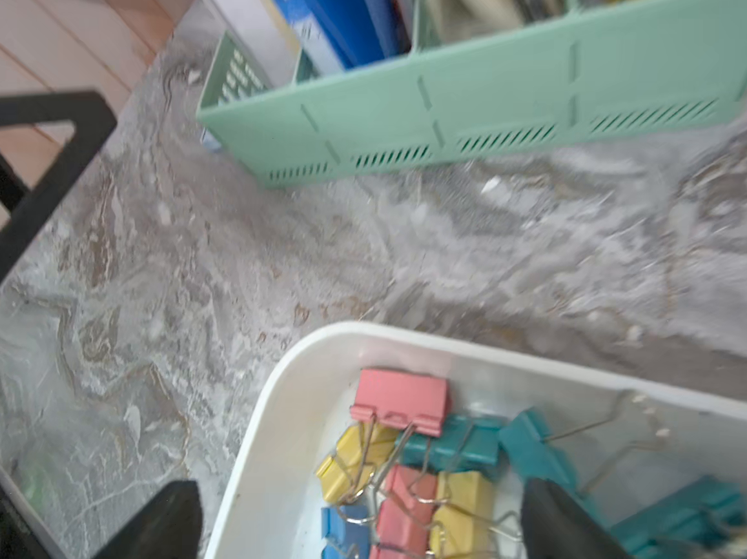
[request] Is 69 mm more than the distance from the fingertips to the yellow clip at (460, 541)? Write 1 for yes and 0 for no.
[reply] 0
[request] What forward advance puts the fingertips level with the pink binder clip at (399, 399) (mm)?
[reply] 111 mm.
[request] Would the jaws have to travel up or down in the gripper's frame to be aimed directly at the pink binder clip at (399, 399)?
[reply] Down.
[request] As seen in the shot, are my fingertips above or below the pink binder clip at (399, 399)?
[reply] Below.
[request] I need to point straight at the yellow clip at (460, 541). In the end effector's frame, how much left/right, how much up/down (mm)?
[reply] Right: 43 mm / down: 111 mm.
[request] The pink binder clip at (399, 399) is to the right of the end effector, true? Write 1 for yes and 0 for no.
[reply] 1
